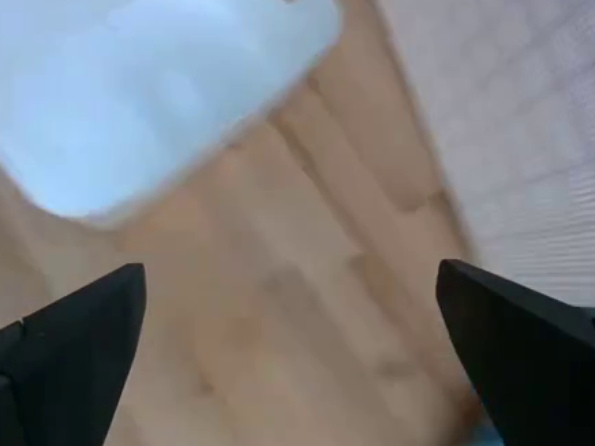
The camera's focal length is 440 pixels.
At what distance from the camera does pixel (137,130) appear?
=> 11.2 inches
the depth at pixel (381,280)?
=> 12.4 inches
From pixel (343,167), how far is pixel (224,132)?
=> 3.5 inches
